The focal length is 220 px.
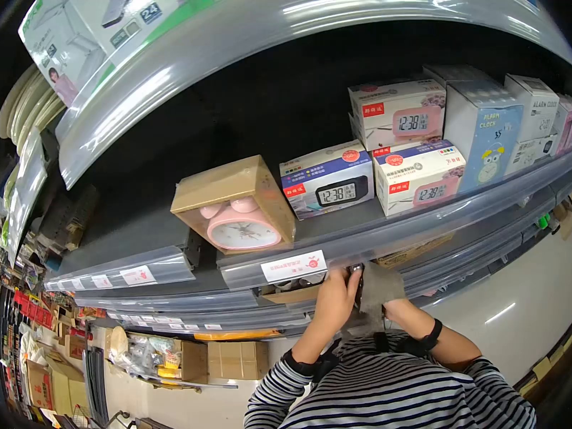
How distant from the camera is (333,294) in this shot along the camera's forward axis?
358mm

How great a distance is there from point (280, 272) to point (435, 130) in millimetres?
317

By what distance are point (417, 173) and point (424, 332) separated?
29.1 centimetres

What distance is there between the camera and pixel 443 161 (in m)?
0.219

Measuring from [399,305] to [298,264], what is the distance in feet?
0.656

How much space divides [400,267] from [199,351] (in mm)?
1485

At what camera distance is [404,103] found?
0.206 m

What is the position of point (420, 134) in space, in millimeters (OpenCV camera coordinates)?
(184, -109, 244)

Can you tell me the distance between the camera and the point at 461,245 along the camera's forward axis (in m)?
0.474

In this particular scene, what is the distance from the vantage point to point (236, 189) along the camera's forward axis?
22.6cm

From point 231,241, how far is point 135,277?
0.690ft

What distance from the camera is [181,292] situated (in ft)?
1.721

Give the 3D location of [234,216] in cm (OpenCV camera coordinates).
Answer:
(-6.6, 0.2, 27.6)

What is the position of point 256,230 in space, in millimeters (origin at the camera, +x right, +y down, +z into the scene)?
(-42, 22, 314)

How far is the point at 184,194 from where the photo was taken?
0.823 feet

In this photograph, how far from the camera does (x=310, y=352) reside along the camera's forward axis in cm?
33.0

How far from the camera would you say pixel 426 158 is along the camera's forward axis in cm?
23.1
